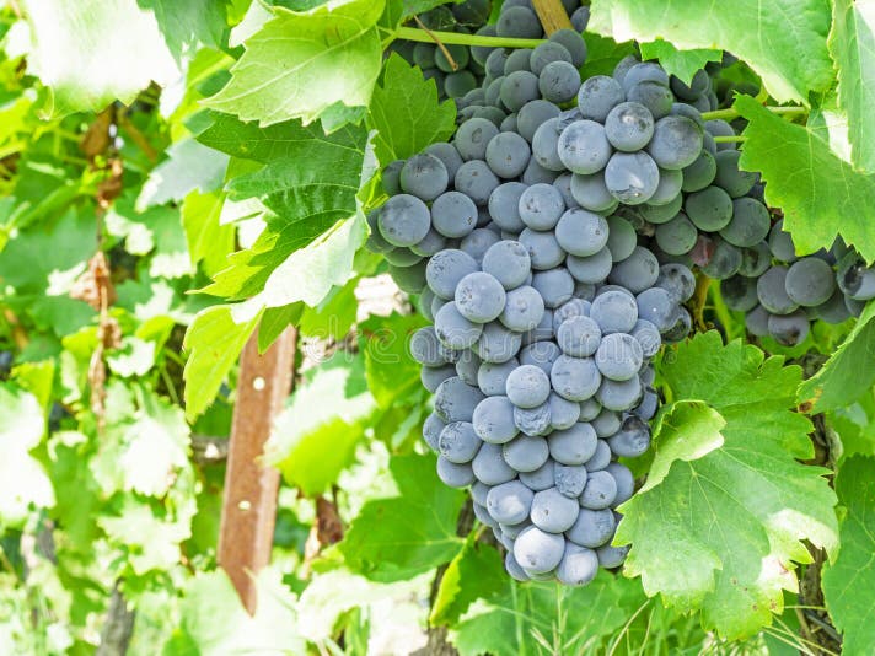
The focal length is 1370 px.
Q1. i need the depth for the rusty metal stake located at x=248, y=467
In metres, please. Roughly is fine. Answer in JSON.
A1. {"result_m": 0.81}

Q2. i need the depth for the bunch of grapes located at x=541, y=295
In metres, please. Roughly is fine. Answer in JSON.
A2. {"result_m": 0.46}

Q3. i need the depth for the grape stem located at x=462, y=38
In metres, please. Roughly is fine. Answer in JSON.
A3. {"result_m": 0.49}

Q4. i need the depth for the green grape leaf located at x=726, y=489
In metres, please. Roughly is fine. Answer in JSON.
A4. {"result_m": 0.48}

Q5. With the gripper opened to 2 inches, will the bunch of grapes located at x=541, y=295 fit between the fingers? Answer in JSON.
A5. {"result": false}

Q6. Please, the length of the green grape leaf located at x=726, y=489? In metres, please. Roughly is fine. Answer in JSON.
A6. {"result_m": 0.10}

